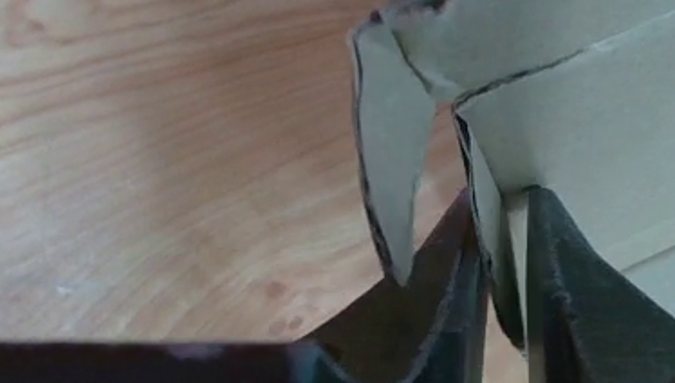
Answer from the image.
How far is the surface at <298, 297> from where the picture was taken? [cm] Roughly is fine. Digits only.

23

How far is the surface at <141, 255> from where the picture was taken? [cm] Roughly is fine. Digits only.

22

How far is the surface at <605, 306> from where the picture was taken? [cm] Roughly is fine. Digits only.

9

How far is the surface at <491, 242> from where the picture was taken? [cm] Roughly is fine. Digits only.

12

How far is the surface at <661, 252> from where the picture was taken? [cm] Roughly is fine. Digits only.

25

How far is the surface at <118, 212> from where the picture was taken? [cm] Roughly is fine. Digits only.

22

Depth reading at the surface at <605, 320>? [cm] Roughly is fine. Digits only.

8

